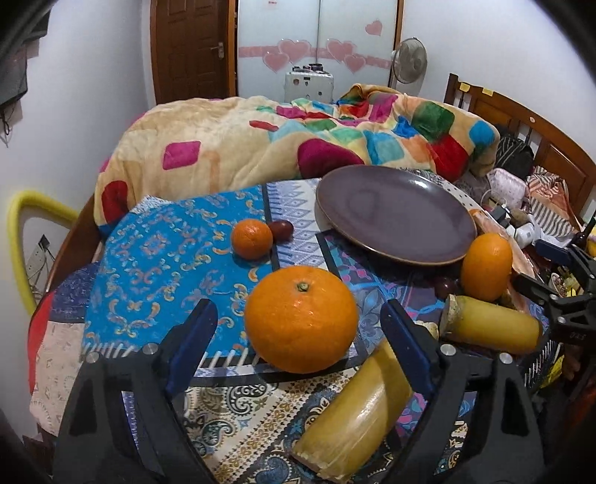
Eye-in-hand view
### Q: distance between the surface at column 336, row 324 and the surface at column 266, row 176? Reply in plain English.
Going straight from the surface at column 336, row 324 to the surface at column 266, row 176 covers 0.369 m.

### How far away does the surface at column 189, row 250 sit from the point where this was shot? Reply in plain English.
In this image, the depth of the surface at column 189, row 250 is roughly 0.204 m.

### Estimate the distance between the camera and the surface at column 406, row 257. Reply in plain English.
The surface at column 406, row 257 sits 0.180 m from the camera.

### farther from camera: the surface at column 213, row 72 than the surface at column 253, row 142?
yes

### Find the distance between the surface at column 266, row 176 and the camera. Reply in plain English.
The surface at column 266, row 176 sits 0.428 m from the camera.

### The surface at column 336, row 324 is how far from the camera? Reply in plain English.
The camera is separated from the surface at column 336, row 324 by 0.108 m.

